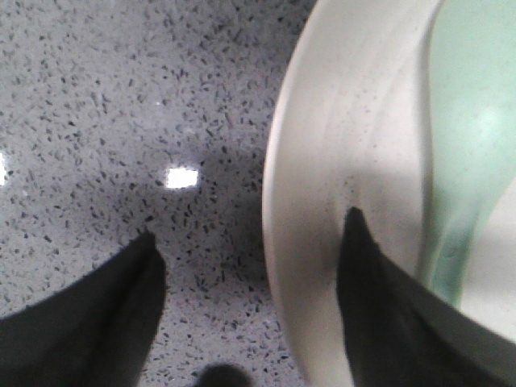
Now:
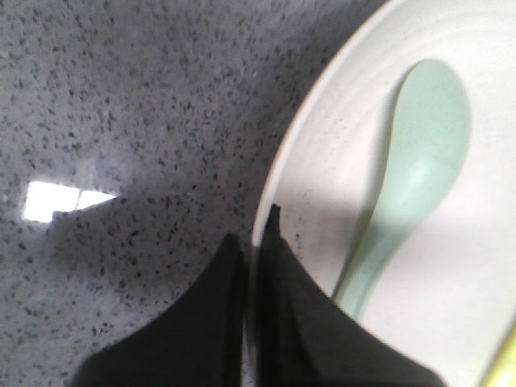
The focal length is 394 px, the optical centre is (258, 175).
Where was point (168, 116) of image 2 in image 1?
[161, 88]
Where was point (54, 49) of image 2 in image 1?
[40, 38]
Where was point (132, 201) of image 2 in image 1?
[140, 186]
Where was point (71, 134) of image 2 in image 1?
[70, 123]
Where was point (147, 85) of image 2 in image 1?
[134, 57]
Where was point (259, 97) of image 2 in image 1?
[261, 47]
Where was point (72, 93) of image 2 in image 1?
[64, 80]
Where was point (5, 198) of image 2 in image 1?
[24, 194]
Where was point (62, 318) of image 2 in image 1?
hidden
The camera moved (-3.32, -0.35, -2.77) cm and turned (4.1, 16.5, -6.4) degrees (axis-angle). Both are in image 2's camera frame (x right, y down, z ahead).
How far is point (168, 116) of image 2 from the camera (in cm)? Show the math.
Same point in image 1: (161, 88)
Lens distortion: small
Corrected for the turn = (161, 88) rotated by (-4.1, -16.5, 6.4) degrees = (41, 91)
Parallax in x = 41 - 168 = -127 px
Pixels from centre = 41 - 258 = -217 px
Depth = (focal length · move right - pixels from centre · move ahead) / parallax = (394 · (-3.32) - (-217) · (-2.77)) / (-127) = (-1308.08 - 601.09) / (-127) = -1909.17 / (-127) = 15.0 cm
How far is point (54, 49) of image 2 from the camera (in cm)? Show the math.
Same point in image 1: (40, 38)
Lens distortion: small
Corrected for the turn = (40, 38) rotated by (-4.1, -16.5, 6.4) degrees = (-111, 6)
Parallax in x = -111 - 54 = -165 px
Pixels from centre = -111 - 258 = -369 px
Depth = (focal length · move right - pixels from centre · move ahead) / parallax = (394 · (-3.32) - (-369) · (-2.77)) / (-165) = (-1308.08 - 1022.13) / (-165) = -2330.21 / (-165) = 14.1 cm
